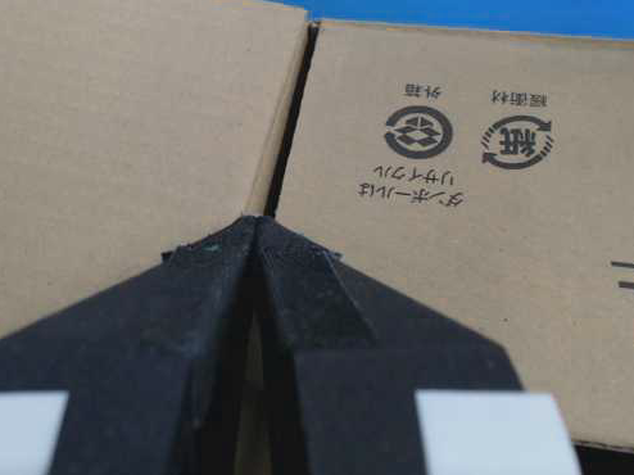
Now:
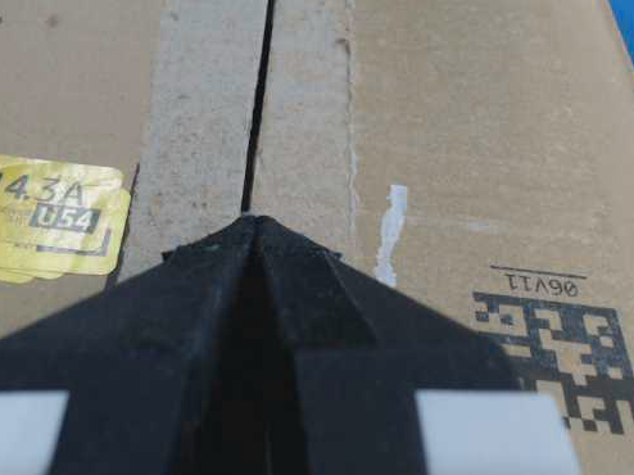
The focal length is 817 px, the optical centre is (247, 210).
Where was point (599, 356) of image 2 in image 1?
out of view
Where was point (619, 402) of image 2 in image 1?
out of view
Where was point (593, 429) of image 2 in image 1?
out of view
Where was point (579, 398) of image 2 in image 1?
out of view
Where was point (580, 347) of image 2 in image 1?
out of view
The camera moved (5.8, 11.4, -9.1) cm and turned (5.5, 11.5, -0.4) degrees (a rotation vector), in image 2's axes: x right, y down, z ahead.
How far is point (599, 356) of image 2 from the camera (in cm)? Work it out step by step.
Match in image 1: out of view, so can't triangulate
Estimated depth ≈ 18.5 cm
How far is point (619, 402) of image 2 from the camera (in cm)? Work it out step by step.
Match in image 1: out of view, so can't triangulate
Estimated depth ≈ 18.0 cm
